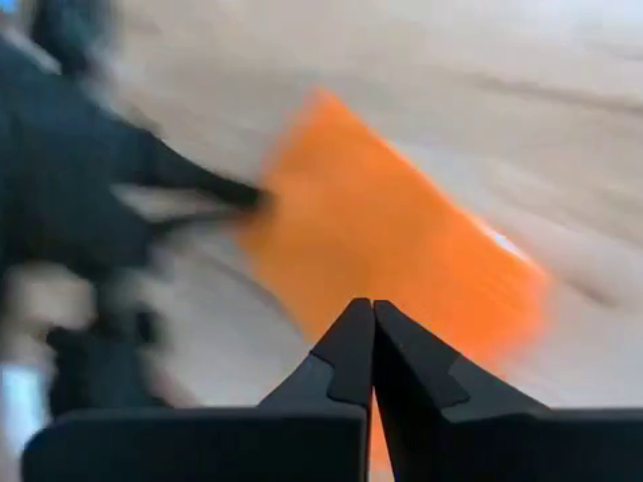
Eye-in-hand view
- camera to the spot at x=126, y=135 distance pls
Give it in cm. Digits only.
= 18.4
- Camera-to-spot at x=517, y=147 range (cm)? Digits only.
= 17.0
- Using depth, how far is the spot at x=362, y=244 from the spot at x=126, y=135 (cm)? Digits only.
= 11.4
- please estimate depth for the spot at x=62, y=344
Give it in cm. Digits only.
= 30.0
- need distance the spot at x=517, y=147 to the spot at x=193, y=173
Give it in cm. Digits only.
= 14.9
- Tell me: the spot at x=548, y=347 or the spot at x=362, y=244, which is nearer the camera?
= spot at x=548, y=347
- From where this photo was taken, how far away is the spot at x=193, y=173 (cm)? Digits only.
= 21.7
